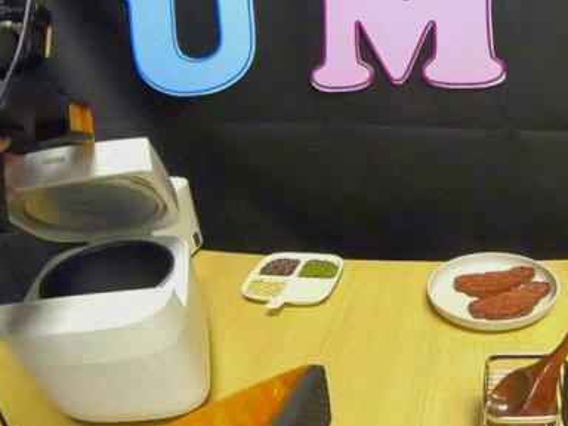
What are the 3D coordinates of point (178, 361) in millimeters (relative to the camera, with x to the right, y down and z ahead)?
(-124, 179, 483)

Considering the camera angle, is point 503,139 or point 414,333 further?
point 503,139

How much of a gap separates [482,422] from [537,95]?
64.2 cm

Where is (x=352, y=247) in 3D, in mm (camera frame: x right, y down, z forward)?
(139, 81, 965)

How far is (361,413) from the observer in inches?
19.15

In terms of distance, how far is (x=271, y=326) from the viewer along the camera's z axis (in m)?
0.690

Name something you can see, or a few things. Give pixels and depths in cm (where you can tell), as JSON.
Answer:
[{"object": "wooden spoon", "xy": [565, 346]}, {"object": "rice cooker", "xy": [111, 330], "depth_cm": 44.1}, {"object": "chopstick holder", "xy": [519, 425], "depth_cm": 34.2}]

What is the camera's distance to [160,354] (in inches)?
18.39

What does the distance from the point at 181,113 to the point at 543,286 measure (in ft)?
2.515

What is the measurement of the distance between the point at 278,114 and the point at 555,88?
1.708ft

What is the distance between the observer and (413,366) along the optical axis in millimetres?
546

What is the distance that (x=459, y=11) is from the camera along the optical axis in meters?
0.711

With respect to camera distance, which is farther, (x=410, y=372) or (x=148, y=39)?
(x=148, y=39)

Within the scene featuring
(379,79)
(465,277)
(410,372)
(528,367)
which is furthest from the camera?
(379,79)

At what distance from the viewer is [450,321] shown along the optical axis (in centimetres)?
61.7

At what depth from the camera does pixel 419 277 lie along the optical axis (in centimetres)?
74.6

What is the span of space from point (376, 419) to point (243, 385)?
17.8cm

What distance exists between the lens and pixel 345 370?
566 mm
